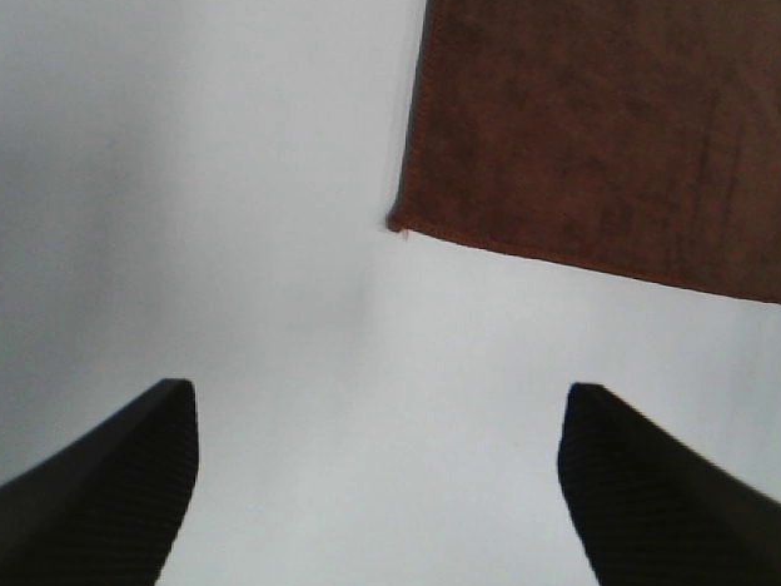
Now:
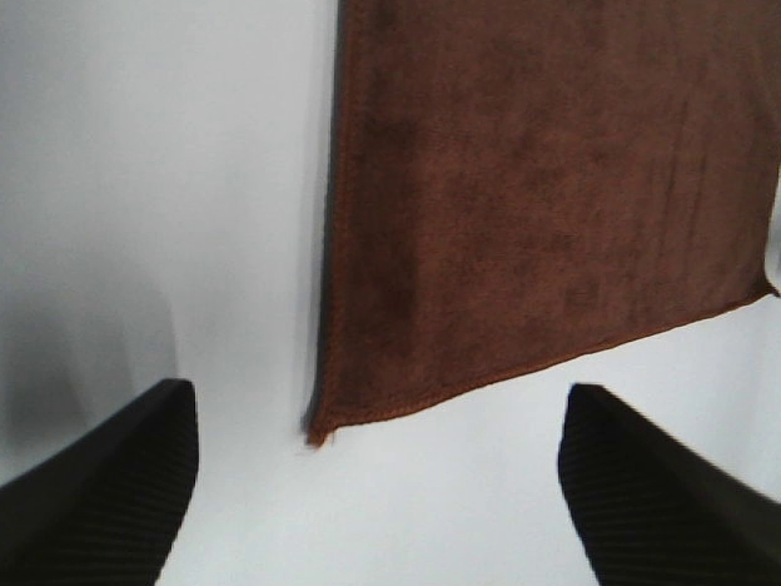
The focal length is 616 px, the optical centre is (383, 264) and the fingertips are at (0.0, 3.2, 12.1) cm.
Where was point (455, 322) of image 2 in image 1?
[504, 191]
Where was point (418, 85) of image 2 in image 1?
[487, 4]
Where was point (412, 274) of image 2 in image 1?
[473, 138]
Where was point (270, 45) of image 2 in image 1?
out of view
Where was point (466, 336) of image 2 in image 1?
[512, 207]
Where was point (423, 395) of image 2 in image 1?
[476, 237]
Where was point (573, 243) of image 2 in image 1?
[609, 170]
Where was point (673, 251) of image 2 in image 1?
[709, 219]
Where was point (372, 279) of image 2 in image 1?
[443, 130]
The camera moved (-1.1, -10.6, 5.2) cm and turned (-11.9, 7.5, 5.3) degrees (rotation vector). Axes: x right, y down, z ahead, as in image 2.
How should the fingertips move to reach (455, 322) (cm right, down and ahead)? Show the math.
Same point in image 1: (504, 191)
Lens distortion: small
Without the rotation = (504, 191) rotated by (11.9, -7.5, -5.3) degrees = (412, 51)
Disparity in y = 51 - 322 = -271 px
Pixels from centre = 51 - 264 = -213 px
Depth = (focal length · move down - pixels from centre · move ahead) / disparity = (616 · (-10.6) - (-213) · 5.2) / (-271) = (-6529.6 - (-1107.6)) / (-271) = -5422 / (-271) = 20.0 cm
Right of the camera = (x - centre x) · depth / focal length = (455 - 383) · 20.0 / 616 = 2.3 cm
Down from the camera = (y - centre y) · depth / focal length = (322 - 264) · 20.0 / 616 = 1.9 cm
Offset = (right, down, depth) - fingertips = (2.3, 1.9, 20.0) - (0.0, 3.2, 12.1) = (2.3, -1.3, 7.9) cm
Would the fingertips close on that exact spot? no
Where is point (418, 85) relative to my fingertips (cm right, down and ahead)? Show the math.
Same point in image 1: (487, 4)
Lens distortion: small
Without the rotation = (487, 4) rotated by (11.9, -7.5, -5.3) degrees = (379, -165)
Disparity in y = -165 - 85 = -250 px
Pixels from centre = -165 - 264 = -429 px
Depth = (focal length · move down - pixels from centre · move ahead) / disparity = (616 · (-10.6) - (-429) · 5.2) / (-250) = (-6529.6 - (-2230.8)) / (-250) = -4298.8 / (-250) = 17.2 cm
Right of the camera = (x - centre x) · depth / focal length = (418 - 383) · 17.2 / 616 = 1.0 cm
Down from the camera = (y - centre y) · depth / focal length = (85 - 264) · 17.2 / 616 = -5.0 cm
Offset = (right, down, depth) - fingertips = (1.0, -5.0, 17.2) - (0.0, 3.2, 12.1) = (1.0, -8.2, 5.1) cm
Would the fingertips close on that exact spot? no
